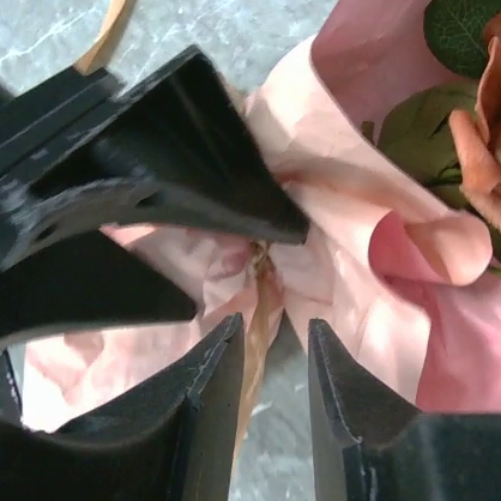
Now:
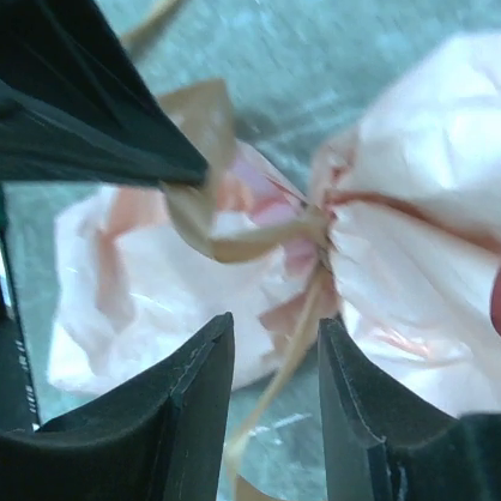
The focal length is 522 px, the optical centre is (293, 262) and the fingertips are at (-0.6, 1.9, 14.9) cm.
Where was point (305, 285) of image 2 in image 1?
[244, 282]
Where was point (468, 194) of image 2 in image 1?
[342, 144]
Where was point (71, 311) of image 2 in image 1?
[43, 349]
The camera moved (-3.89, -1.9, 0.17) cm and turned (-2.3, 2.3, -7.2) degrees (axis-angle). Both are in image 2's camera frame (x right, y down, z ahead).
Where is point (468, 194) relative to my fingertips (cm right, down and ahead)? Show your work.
Match in image 1: (342, 144)
Lens distortion: small
With the camera's turn undone = (342, 144) rotated by (2.3, -2.3, 7.2) degrees = (337, 128)
Shift in x = 337 - 468 = -131 px
Pixels from centre = 337 - 293 = 44 px
Depth = (focal length * move right - pixels from centre * move ahead) / shift = (522 * (-3.89) - 44 * 0.17) / (-131) = (-2030.58 - 7.48) / (-131) = -2038.06 / (-131) = 15.6 cm
Right of the camera = (x - centre x) * depth / focal length = (468 - 293) * 15.6 / 522 = 5.2 cm
Down from the camera = (y - centre y) * depth / focal length = (194 - 262) * 15.6 / 522 = -2.0 cm
Offset = (right, down, depth) - fingertips = (5.2, -2.0, 15.6) - (-0.6, 1.9, 14.9) = (5.8, -3.9, 0.7) cm
Is that point where the fingertips would close? no
